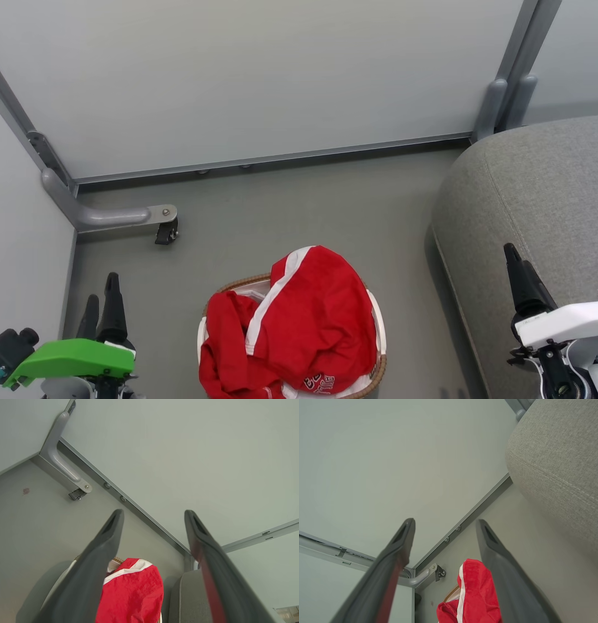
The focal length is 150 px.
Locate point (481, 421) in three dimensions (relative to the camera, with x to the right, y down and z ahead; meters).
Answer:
(0.120, -0.324, 0.552)

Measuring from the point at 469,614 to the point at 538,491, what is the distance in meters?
0.383

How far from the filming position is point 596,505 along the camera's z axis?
0.566 ft

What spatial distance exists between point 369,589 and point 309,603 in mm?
706

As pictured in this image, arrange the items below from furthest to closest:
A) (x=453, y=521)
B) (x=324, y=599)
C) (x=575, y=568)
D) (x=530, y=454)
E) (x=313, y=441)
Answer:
1. (x=453, y=521)
2. (x=324, y=599)
3. (x=313, y=441)
4. (x=575, y=568)
5. (x=530, y=454)

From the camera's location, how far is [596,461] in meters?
0.173

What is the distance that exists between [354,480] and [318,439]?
0.578 ft

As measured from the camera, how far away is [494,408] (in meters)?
0.536

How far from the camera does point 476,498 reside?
0.739 metres

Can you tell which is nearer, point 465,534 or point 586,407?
point 586,407

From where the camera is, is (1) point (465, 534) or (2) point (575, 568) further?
(1) point (465, 534)

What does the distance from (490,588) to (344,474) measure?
0.637 m

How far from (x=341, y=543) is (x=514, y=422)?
37.46 inches

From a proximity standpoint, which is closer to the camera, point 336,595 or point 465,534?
point 336,595

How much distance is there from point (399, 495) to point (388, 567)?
0.623 meters

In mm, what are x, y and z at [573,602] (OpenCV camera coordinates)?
(315, 231, 387)

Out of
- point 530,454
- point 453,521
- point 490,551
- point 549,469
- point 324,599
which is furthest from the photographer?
point 453,521

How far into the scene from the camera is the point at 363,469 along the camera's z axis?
1.865 ft

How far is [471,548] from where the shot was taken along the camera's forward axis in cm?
75.4

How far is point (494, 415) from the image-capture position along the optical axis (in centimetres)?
55.0

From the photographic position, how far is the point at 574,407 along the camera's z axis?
0.217 m

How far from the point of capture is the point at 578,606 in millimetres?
375

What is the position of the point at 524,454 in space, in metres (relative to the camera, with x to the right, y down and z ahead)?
(0.141, -0.105, 0.290)
